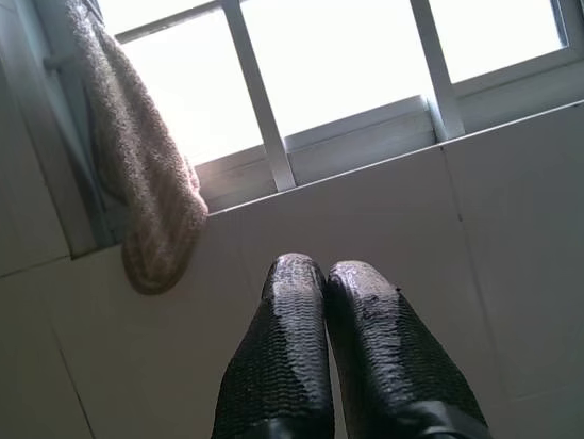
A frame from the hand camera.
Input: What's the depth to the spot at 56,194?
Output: About 41.0 cm.
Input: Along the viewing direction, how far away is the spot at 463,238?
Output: About 38.9 cm.
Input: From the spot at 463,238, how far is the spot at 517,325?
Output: About 9.7 cm.
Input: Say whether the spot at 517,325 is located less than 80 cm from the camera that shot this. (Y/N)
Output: Y.
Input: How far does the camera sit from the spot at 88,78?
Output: About 39.5 cm.
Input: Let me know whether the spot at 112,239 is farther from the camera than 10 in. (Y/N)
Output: Y.
